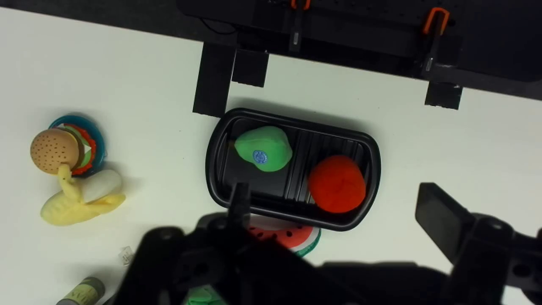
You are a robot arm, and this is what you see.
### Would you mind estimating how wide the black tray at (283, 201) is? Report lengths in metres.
0.150 m

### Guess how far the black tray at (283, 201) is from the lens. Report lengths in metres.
0.490 m

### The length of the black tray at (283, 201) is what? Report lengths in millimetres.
258 mm

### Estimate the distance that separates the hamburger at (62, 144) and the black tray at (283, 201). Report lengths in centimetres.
32.7 cm

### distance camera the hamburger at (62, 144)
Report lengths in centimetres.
43.6 cm

